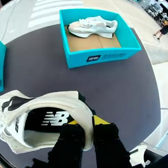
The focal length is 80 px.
Operator: The spot at pixel (93, 33) and the spot at pixel (33, 85): which of them is farther from the lens?
Robot: the spot at pixel (93, 33)
Operator: What's the distance from my viewpoint to the spot at pixel (109, 77)? No need to be exact. Spell it out.
Robot: forty-one centimetres
Operator: Distance of the spot at pixel (109, 89) from the lens? No need to be exact. Spell it out.
Robot: forty centimetres
Operator: Tell me the distance from the camera to the spot at pixel (70, 77). No need to be exact. Spell it out.
Robot: thirty-seven centimetres
Operator: Estimate how far from the lens the spot at pixel (92, 108) is. No need to be exact. Spell it out.
Robot: thirty-seven centimetres
Operator: 50 centimetres — is the spot at pixel (89, 101) closer than that to the camera?
Robot: yep
